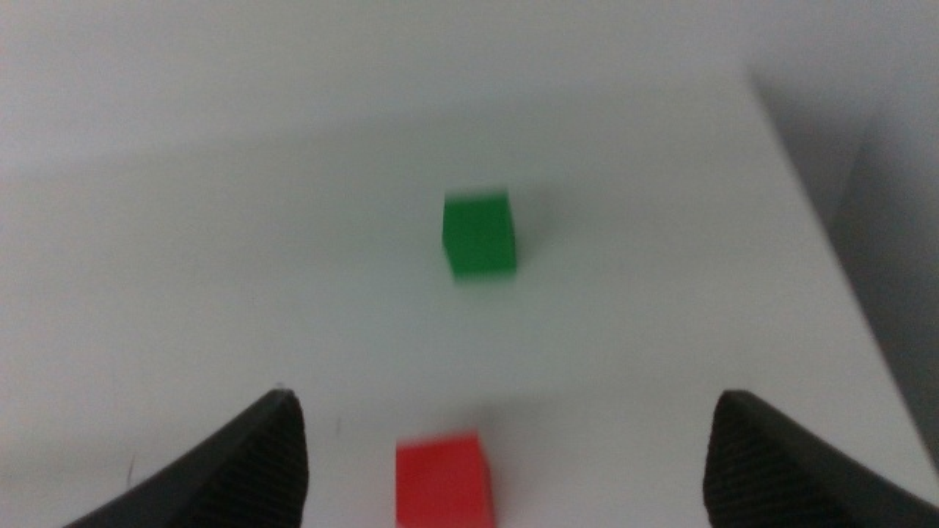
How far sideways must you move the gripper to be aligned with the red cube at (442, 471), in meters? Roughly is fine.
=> Left: 0.02 m
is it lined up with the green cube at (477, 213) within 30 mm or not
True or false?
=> False
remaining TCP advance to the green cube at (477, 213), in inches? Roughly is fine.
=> Approx. 15 in
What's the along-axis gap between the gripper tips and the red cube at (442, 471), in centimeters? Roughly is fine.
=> Approx. 21 cm
